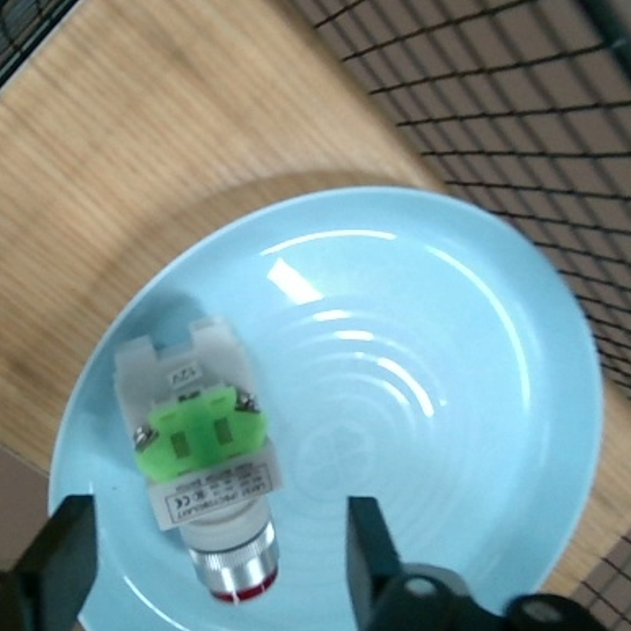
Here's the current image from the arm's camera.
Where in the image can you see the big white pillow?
Big white pillow not found
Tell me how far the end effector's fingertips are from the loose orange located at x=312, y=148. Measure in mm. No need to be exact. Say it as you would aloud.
No loose orange in this image
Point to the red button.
x=198, y=455
